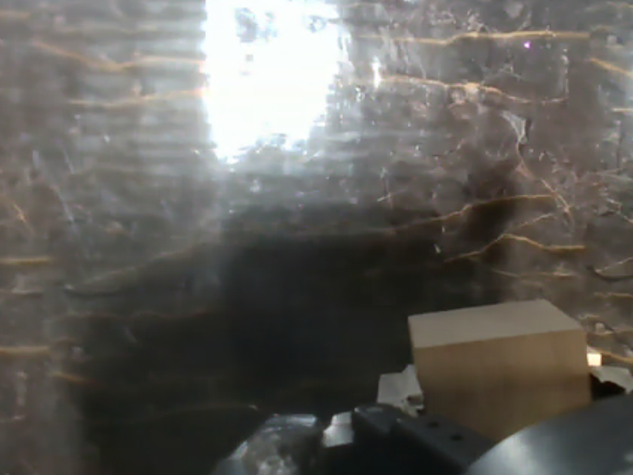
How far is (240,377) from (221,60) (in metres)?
0.150

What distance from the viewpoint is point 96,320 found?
323mm

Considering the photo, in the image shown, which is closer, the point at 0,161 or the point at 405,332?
the point at 0,161

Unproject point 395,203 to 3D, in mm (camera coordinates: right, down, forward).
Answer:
(38, -17, 327)

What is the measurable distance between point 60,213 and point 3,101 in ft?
0.174

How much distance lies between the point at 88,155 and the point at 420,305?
0.170m

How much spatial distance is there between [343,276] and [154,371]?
9.9 centimetres

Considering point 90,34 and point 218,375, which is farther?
point 218,375

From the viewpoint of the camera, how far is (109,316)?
1.060 ft

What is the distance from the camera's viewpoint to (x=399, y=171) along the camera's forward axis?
325 millimetres

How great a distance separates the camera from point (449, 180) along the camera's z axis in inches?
12.89

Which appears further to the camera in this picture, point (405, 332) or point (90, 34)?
point (405, 332)

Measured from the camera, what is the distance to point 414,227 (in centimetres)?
32.9

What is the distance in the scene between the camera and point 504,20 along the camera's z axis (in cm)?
32.0

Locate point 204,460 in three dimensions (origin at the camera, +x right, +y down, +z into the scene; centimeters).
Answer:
(-5.4, 10.8, 33.5)

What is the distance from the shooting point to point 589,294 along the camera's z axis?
1.117 ft

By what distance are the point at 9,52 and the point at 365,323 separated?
20.0cm

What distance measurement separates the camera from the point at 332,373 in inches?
13.19

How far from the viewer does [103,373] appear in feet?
1.069

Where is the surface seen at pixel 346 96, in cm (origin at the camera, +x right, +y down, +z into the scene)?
(1.4, -6.7, 31.8)

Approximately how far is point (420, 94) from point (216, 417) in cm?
18.4
